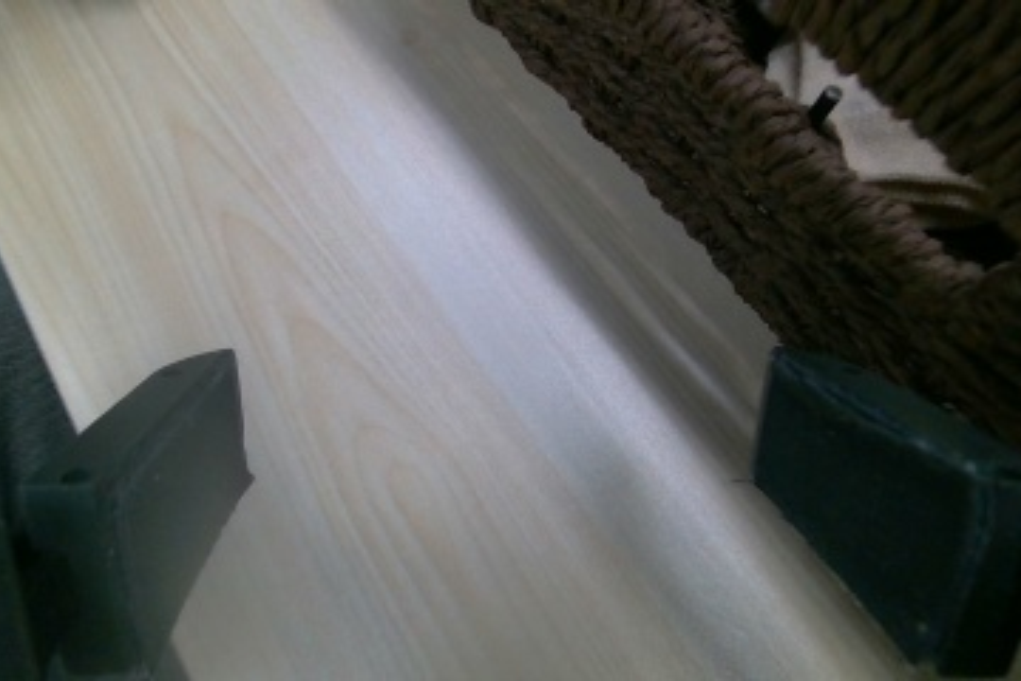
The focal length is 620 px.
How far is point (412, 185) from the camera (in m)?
0.183
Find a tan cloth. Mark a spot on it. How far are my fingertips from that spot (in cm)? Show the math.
Where the fingertips would meet: at (489, 387), depth ~ 11.2 cm
Tan cloth: at (894, 160), depth ~ 15.3 cm
Ahead = object depth - fingertip depth = 15.3 - 11.2 = 4.1 cm
Right of the fingertips ~ 10.5 cm
Down from the fingertips ~ -5.4 cm
Distance = sqrt(ahead**2 + right**2 + down**2) = sqrt(4.1**2 + 10.5**2 + (-5.4)**2) = 12.5 cm
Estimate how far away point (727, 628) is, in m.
0.142
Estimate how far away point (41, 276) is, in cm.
19.4
